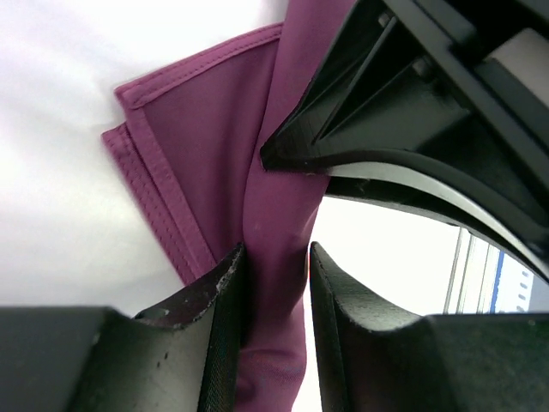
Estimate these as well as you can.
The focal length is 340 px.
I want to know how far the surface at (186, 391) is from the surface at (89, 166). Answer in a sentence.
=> Going straight from the surface at (186, 391) to the surface at (89, 166) covers 96 mm.
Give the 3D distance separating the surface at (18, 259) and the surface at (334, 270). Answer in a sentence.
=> The distance of the surface at (18, 259) from the surface at (334, 270) is about 106 mm.
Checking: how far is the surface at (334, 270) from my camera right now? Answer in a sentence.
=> The distance between the camera and the surface at (334, 270) comes out to 111 mm.
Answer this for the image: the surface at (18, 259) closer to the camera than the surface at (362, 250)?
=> yes
